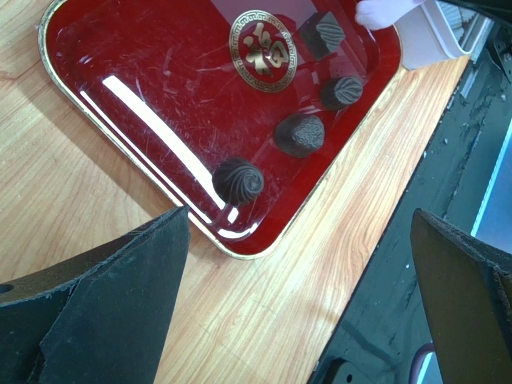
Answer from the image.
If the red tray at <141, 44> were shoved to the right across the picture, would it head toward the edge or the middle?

the middle

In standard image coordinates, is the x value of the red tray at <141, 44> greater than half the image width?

no

